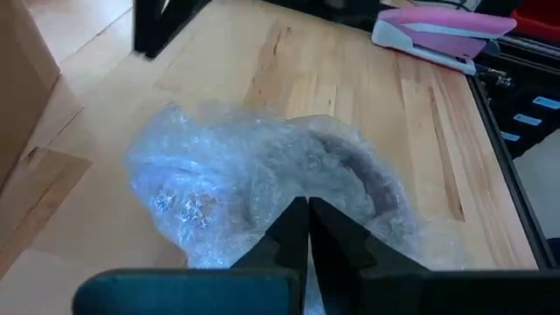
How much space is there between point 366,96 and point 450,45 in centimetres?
17.8

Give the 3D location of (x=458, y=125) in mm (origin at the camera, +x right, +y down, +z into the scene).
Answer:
(222, -44, 355)

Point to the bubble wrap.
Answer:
(282, 200)

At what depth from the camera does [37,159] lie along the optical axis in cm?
21.6

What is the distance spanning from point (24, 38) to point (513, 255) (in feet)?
1.481

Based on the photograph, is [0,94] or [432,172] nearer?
[0,94]

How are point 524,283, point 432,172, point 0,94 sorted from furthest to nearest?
point 432,172
point 0,94
point 524,283

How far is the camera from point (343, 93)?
1.140ft

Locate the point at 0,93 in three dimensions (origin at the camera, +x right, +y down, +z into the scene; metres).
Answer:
(-0.197, -0.047, 0.197)

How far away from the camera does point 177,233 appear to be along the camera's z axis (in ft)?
0.483

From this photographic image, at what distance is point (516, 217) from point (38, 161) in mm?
433

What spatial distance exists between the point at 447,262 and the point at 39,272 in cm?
29.7

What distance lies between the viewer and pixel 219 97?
0.298 metres

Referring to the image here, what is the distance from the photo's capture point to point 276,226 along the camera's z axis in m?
0.078

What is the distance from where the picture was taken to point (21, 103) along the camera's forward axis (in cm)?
21.7

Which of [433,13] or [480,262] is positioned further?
[433,13]

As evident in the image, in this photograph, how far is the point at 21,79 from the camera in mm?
217

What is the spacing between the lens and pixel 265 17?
0.421 m
